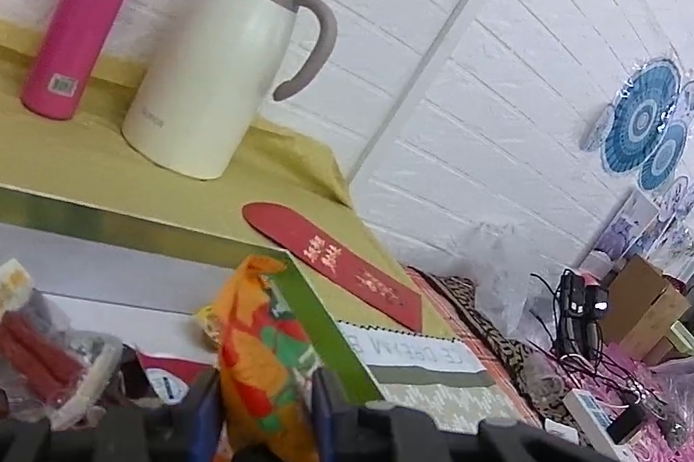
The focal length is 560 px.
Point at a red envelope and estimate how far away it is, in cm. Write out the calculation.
Location: (334, 264)
Edge pixels: (248, 203), (422, 319)
Apparent size = sqrt((422 - 248)^2 + (319 - 203)^2) = 209 px
True size: about 23.1 cm
Distance = focal length * true size / apparent size = 560 * 23.1 / 209 = 61.9 cm
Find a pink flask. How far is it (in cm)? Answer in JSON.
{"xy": [87, 25], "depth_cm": 49.9}
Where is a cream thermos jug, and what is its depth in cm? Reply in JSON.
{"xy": [229, 59], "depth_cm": 54.5}
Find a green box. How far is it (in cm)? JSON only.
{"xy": [91, 209], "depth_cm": 29.8}
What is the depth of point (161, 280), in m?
0.351
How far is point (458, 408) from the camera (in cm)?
47.7
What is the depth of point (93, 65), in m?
0.542
